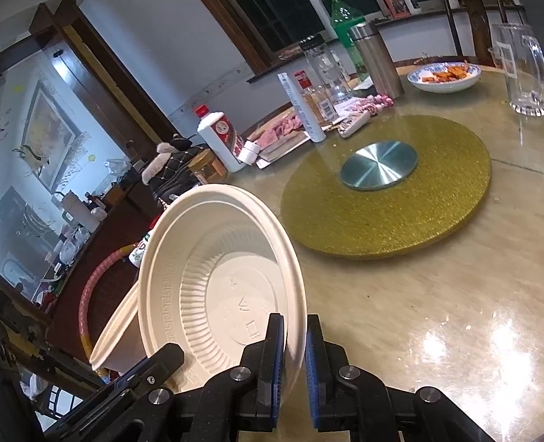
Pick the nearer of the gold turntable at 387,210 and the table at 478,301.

The table

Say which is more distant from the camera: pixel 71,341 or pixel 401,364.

Pixel 71,341

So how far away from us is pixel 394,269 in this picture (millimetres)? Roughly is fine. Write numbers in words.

Two hundred sixty millimetres

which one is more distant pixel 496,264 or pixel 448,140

Pixel 448,140

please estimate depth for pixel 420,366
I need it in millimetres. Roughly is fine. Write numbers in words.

One hundred seventy-five millimetres

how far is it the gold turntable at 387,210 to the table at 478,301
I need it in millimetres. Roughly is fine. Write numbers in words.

One hundred fifty-three millimetres

